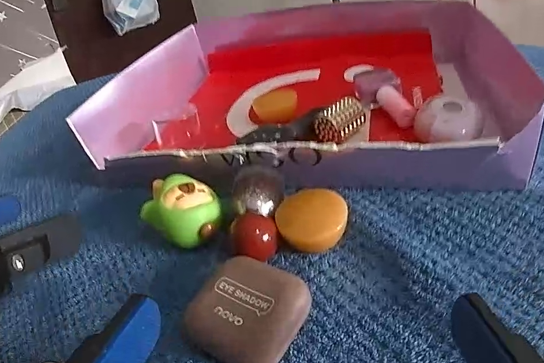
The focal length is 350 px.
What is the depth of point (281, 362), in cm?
13.6
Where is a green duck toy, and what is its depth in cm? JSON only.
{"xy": [186, 209], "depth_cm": 17.7}
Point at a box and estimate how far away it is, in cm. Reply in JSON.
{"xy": [480, 66], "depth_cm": 27.4}
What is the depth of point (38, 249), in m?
0.105
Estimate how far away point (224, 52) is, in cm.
37.3
